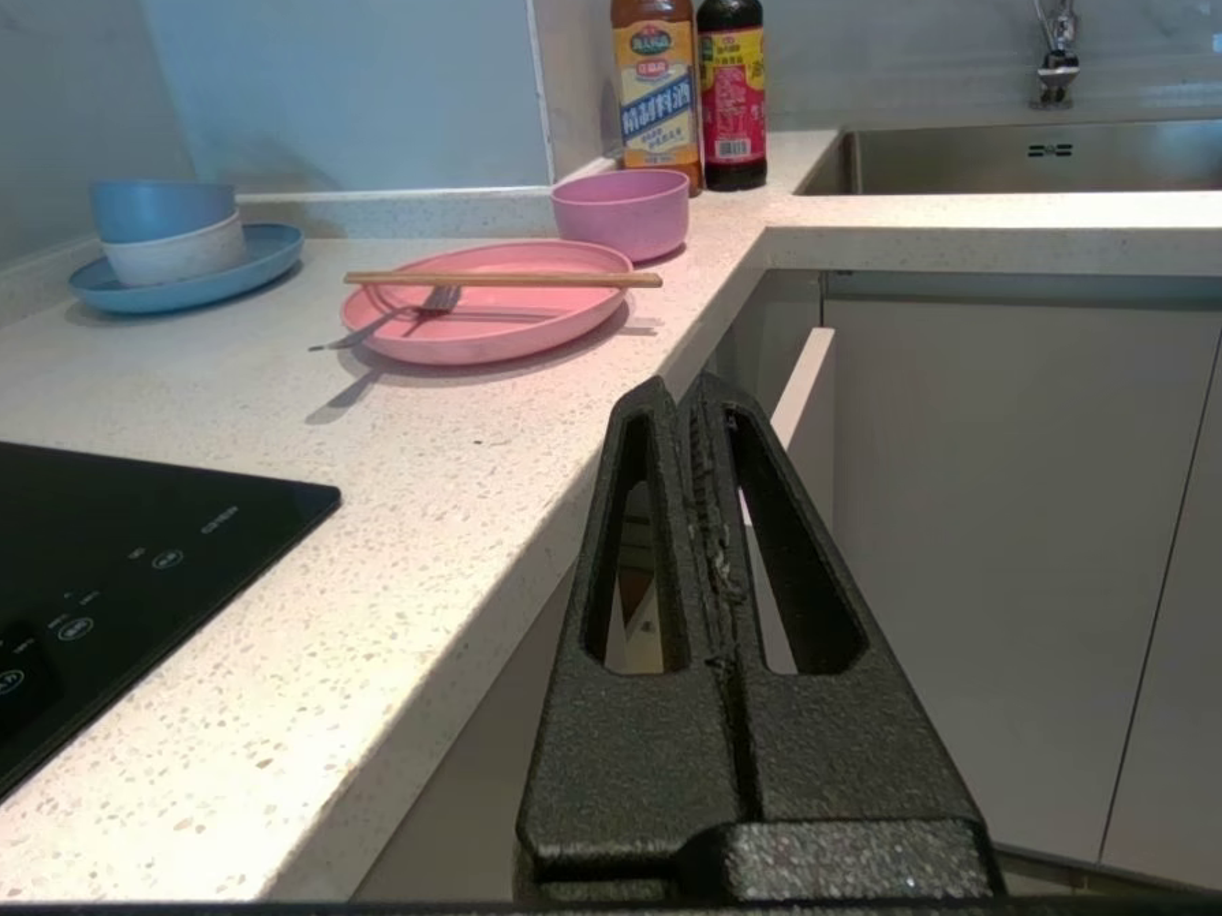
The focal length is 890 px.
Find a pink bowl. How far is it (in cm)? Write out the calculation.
Pixel: (619, 208)
Endpoints: (556, 216), (687, 216)
Span in the image = 687 − 556 = 131 px
Actual span ≈ 10.6 cm
Distance from the camera = focal length × actual span / span in the image = 890 × 10.6 / 131 = 72.0 cm
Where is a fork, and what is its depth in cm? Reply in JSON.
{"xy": [443, 299], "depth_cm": 66.0}
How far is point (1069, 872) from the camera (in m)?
1.057
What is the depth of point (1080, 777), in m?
0.981
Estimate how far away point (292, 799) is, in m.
0.267
